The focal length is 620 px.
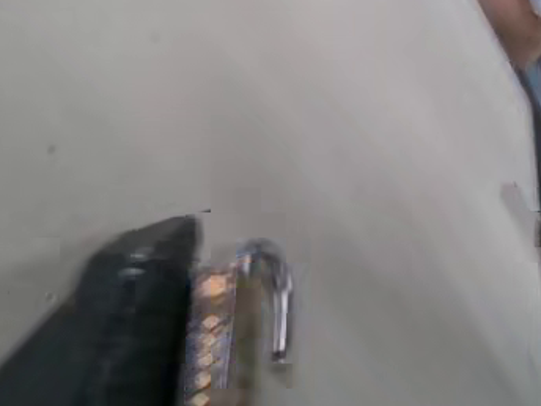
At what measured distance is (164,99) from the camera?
0.117 meters

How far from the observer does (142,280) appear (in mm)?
78

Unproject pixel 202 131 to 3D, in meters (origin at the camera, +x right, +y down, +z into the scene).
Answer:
(-0.013, -0.014, 0.122)

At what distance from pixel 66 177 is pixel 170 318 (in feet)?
0.083

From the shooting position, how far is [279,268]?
11.9cm

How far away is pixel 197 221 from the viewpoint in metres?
0.103

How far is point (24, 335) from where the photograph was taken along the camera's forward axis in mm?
78

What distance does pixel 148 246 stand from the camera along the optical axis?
8.5 centimetres

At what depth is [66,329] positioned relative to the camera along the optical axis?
0.071m

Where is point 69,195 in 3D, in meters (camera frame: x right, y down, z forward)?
(-0.028, -0.001, 0.089)

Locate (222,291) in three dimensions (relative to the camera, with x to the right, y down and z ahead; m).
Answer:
(-0.007, 0.013, 0.093)

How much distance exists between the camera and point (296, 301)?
0.388 ft

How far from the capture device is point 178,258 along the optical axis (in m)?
0.087
